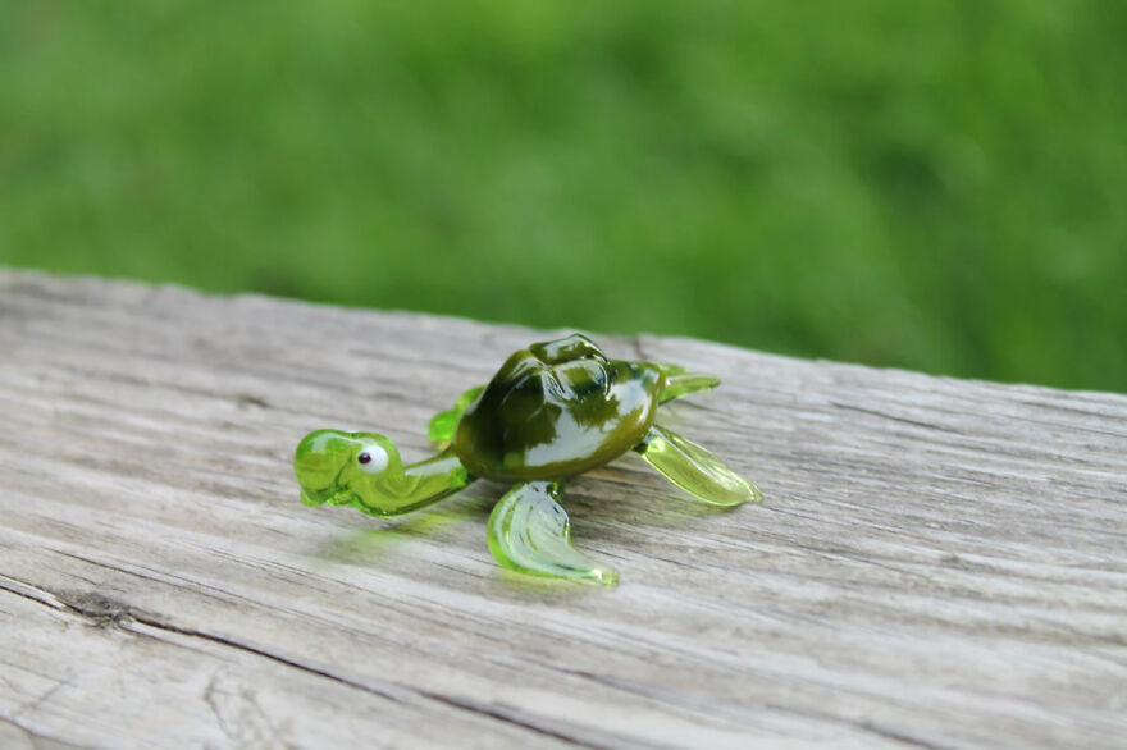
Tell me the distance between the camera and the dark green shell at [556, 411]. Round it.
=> 17 cm
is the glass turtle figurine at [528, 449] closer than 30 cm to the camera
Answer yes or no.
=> yes
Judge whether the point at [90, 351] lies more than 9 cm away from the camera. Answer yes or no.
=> yes
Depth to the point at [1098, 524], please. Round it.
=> 16 cm
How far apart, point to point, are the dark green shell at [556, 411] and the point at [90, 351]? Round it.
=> 9 cm
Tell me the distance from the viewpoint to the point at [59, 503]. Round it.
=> 18 cm
